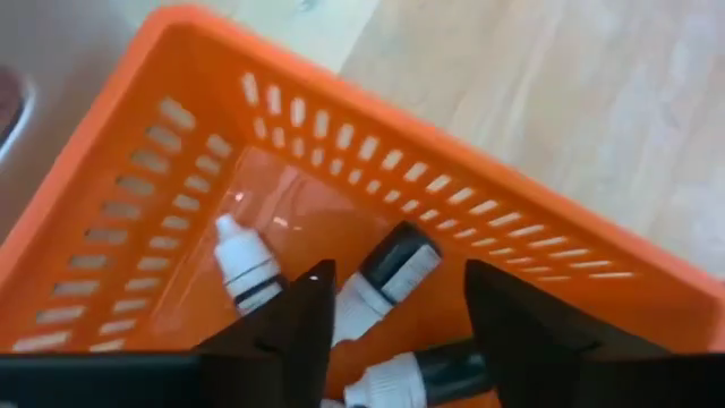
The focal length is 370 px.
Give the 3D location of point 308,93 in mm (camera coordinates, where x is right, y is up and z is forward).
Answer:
(-14, 27, 88)

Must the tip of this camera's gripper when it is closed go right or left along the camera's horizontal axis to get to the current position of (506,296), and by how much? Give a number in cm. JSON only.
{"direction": "right", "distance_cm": 2.1}

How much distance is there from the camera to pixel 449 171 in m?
0.092

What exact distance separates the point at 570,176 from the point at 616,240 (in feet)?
0.224

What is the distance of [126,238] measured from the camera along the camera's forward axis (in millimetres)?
97

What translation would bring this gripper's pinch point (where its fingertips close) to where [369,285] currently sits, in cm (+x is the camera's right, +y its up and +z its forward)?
(-0.9, -0.6, 0.9)

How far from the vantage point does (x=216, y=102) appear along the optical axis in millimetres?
106

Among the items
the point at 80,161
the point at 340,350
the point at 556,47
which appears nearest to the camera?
the point at 80,161

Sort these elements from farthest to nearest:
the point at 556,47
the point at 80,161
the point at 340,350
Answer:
the point at 556,47, the point at 340,350, the point at 80,161

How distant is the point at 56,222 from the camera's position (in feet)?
0.249

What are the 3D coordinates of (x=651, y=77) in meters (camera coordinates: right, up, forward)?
(0.124, 0.056, 0.157)

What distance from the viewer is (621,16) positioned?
0.158 metres

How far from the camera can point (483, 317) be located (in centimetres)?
9.3

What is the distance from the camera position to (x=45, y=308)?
0.083 metres

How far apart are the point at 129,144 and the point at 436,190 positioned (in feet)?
0.260

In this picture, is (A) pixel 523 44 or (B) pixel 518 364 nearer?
(B) pixel 518 364

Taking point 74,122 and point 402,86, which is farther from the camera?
point 402,86

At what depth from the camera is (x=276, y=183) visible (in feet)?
0.445

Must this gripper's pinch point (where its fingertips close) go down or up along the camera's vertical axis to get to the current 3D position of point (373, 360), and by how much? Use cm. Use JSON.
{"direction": "down", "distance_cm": 3.7}

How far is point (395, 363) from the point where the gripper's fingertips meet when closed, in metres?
0.036

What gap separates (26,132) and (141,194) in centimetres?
2.6

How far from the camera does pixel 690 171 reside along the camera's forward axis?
0.506 ft

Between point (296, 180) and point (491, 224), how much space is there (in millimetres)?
70

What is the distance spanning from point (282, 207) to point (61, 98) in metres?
0.069

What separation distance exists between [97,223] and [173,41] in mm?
46

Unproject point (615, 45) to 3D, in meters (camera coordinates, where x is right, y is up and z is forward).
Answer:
(0.108, 0.070, 0.156)

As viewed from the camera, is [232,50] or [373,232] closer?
[232,50]
